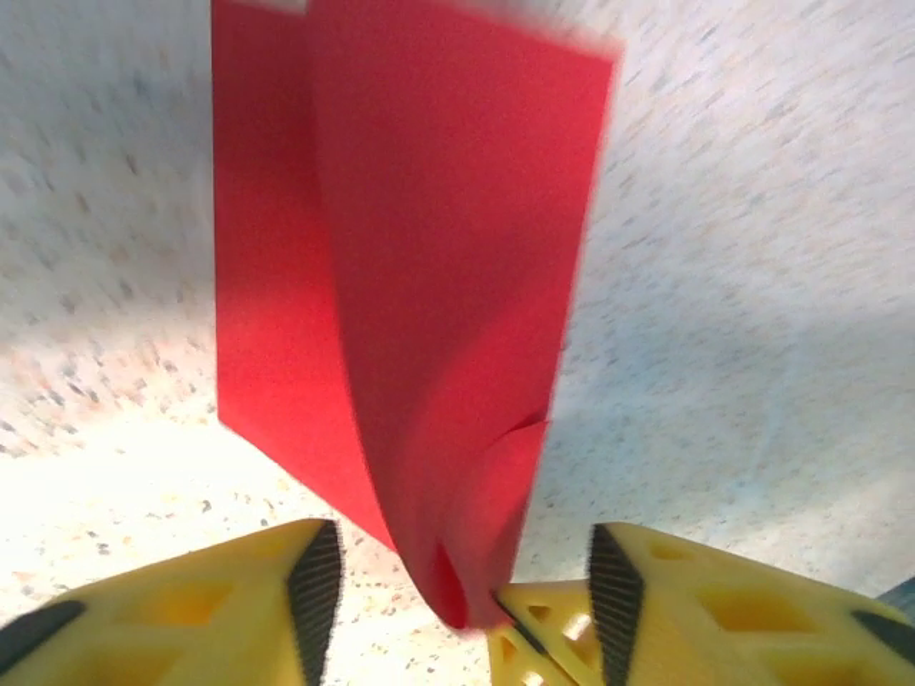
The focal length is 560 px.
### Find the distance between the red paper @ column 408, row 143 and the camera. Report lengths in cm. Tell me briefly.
Around 13.9 cm.

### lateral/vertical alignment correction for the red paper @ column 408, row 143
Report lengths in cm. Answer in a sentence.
The offset is 1.5 cm to the left and 5.4 cm up.

